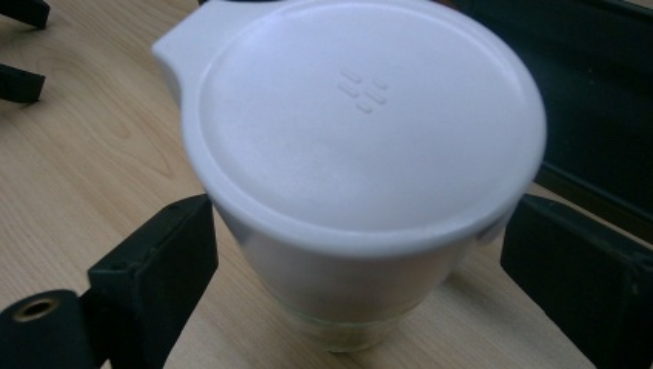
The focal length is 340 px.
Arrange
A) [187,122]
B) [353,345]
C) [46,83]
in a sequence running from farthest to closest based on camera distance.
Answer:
[46,83], [353,345], [187,122]

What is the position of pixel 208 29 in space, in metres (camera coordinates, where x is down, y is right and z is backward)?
(-0.030, -0.023, -0.064)

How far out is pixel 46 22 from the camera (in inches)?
11.40

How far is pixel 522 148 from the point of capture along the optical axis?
0.050 metres

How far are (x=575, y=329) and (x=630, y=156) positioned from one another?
0.177 metres

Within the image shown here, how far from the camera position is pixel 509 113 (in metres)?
0.054

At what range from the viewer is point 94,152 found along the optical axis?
212 millimetres

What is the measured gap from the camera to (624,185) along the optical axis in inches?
7.07

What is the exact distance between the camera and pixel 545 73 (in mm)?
229

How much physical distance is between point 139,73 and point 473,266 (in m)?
0.264

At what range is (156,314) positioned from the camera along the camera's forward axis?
0.212 ft

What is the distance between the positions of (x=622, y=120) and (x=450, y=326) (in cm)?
17.1

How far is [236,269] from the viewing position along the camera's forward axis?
0.171 m

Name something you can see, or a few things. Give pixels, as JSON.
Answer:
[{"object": "white lid", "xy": [362, 116]}]

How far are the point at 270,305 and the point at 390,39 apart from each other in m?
0.136

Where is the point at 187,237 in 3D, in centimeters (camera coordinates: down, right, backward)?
(1.2, -3.1, -7.5)

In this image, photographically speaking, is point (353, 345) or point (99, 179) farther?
point (99, 179)
